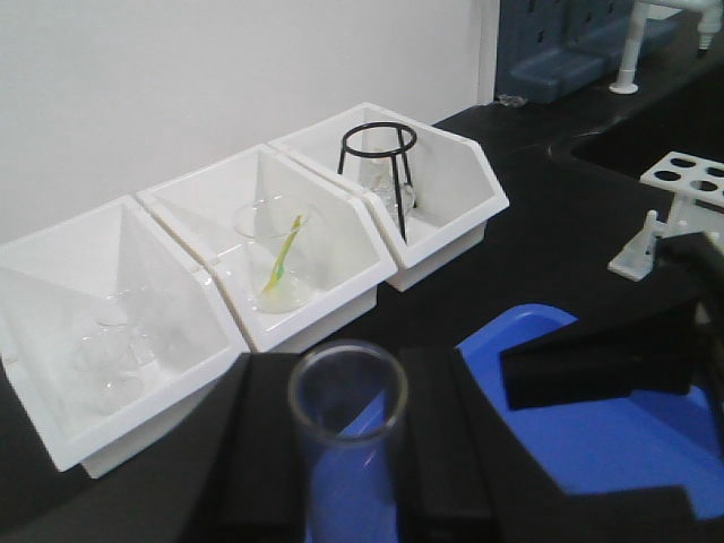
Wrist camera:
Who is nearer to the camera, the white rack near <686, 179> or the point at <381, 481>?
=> the point at <381, 481>
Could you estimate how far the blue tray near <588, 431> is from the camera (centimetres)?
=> 43.9 centimetres
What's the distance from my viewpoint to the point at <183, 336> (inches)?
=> 20.3 inches
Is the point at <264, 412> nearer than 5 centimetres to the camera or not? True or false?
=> false
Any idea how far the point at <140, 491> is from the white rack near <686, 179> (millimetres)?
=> 594 millimetres
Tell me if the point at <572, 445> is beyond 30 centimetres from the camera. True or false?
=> true
